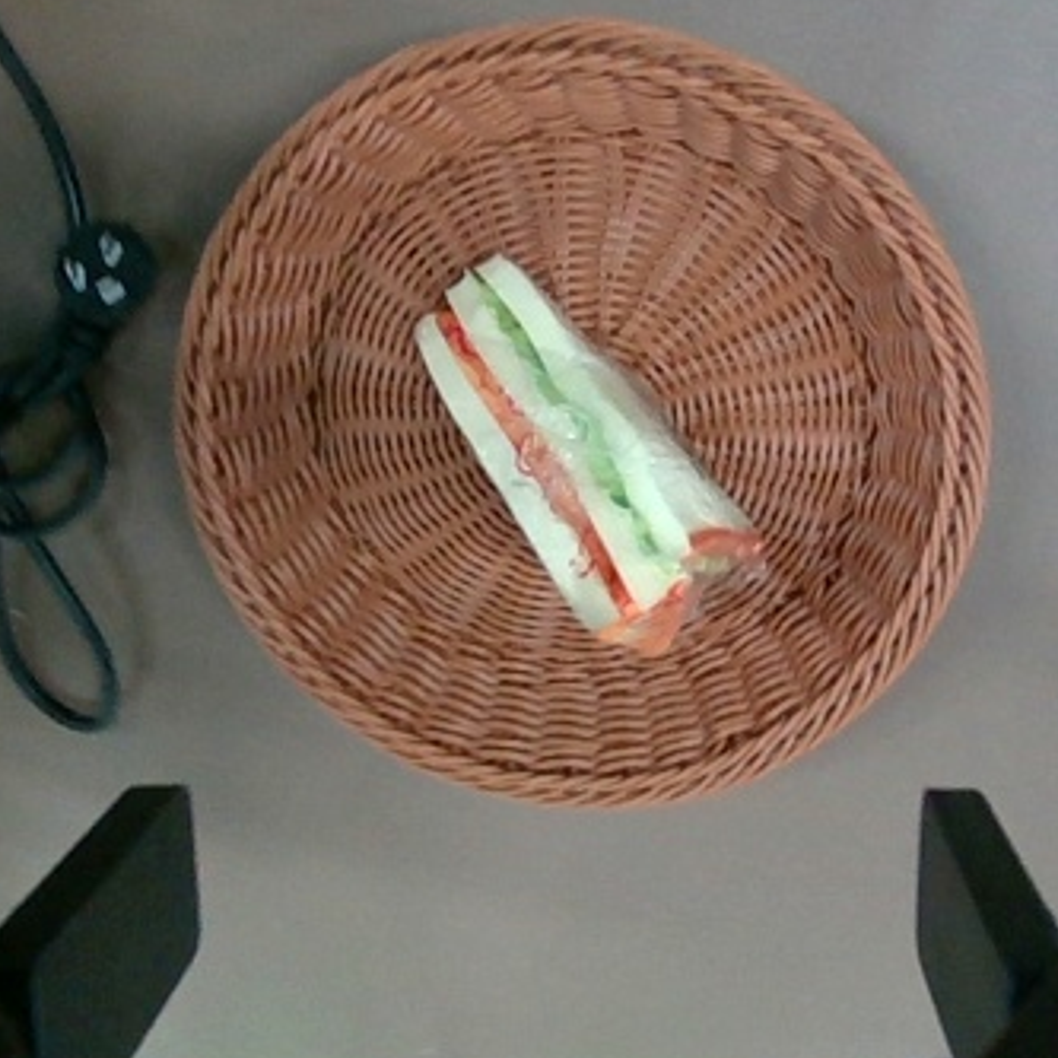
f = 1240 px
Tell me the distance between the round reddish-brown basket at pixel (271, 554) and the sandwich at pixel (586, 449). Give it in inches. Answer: ~6.0 in
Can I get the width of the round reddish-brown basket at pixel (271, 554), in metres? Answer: ~0.291 m
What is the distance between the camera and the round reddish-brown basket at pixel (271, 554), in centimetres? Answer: ~47.7 cm
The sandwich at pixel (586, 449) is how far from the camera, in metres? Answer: ~0.402 m
